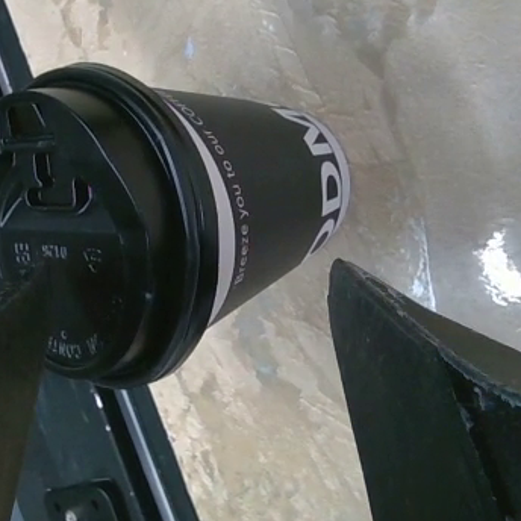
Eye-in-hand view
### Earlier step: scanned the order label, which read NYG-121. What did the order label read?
NYG-121

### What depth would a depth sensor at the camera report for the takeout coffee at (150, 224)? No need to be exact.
13 centimeters

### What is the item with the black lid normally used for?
Holding hot drinks to go

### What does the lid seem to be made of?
The lid seems to be made of black plastic.

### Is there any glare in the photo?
Yes, a bright patch of light reflects off the shiny surface on the right side.

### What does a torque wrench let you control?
How tightly a bolt is turned

